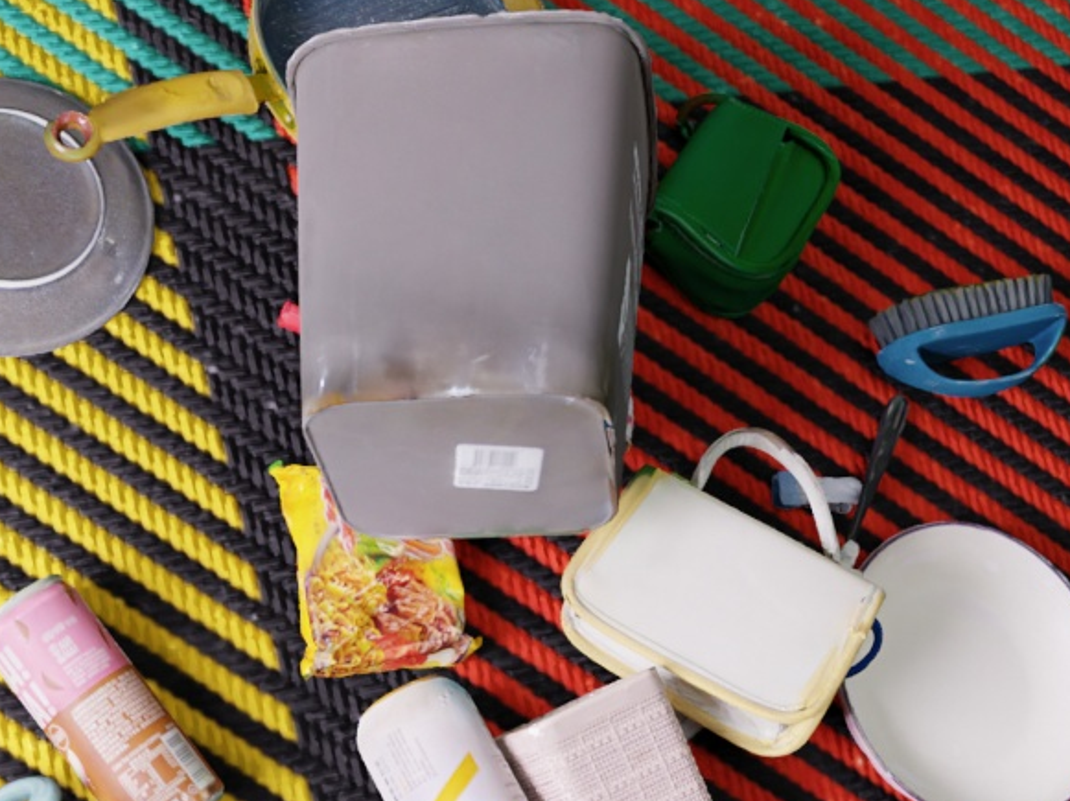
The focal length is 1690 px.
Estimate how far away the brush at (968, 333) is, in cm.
111.5
